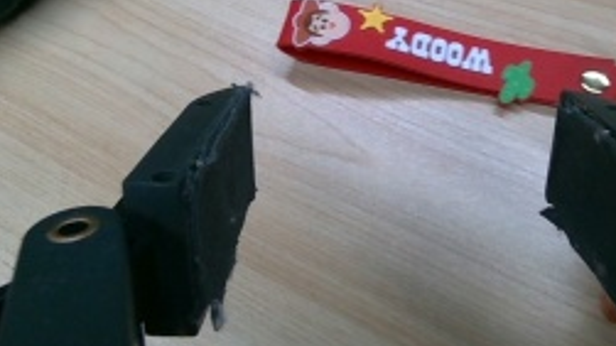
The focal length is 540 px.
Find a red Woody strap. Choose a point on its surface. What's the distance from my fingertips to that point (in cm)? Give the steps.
Where the fingertips would meet: pixel (399, 138), depth ≈ 11.2 cm
Red Woody strap: pixel (359, 40), depth ≈ 16.0 cm
Forward = object depth − fingertip depth = 16.0 − 11.2 = 4.8 cm
Right of the fingertips ≈ -0.8 cm
Down from the fingertips ≈ -2.7 cm
Straight-line distance = √(forward² + right² + down²) = √(4.8² + (-0.8)² + (-2.7)²) = 5.6 cm
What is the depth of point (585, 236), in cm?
9.0
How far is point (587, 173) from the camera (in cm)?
8.9
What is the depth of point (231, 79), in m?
0.17
